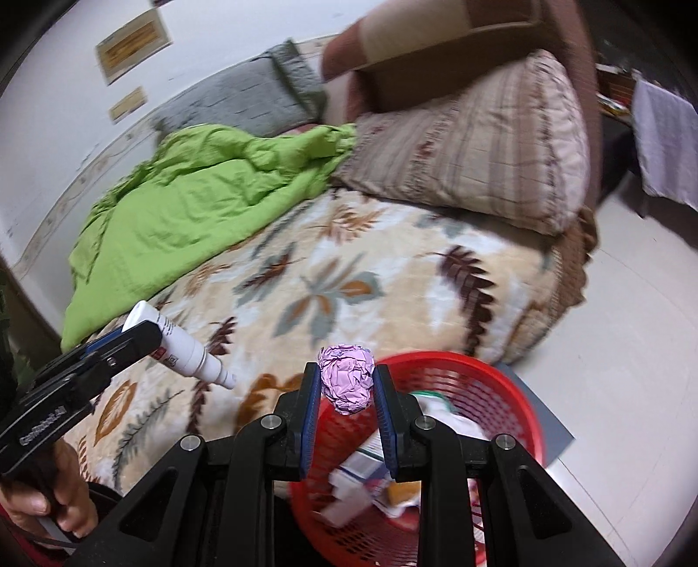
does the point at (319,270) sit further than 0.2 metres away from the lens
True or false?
true
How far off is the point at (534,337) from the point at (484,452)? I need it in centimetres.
roughly 42.6 centimetres
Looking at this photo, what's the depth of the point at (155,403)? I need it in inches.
Looks like 12.6 inches.
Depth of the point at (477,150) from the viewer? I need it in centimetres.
Looks like 31.8 centimetres.
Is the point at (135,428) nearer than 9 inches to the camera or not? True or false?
false
